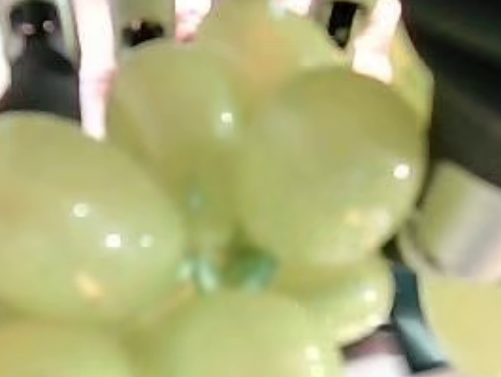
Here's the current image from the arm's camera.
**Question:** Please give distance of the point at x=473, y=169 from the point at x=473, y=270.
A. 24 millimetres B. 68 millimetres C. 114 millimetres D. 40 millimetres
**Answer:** A

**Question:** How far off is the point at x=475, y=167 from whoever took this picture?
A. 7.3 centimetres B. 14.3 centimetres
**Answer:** A

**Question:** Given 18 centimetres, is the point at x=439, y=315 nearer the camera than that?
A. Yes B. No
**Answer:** A

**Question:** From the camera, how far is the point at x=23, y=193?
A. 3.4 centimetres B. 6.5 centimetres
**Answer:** B

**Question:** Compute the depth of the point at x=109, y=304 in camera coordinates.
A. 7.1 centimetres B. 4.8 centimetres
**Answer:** A

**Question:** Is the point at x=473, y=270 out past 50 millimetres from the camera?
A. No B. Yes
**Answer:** B

